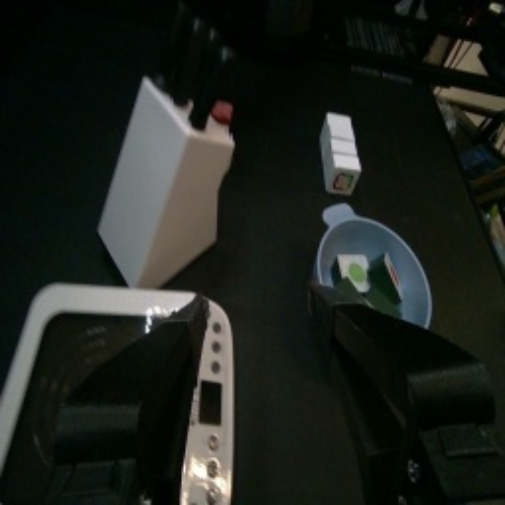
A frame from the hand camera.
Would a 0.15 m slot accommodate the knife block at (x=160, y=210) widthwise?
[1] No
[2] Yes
[2]

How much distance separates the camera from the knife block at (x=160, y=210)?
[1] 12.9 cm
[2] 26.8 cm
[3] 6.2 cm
[2]

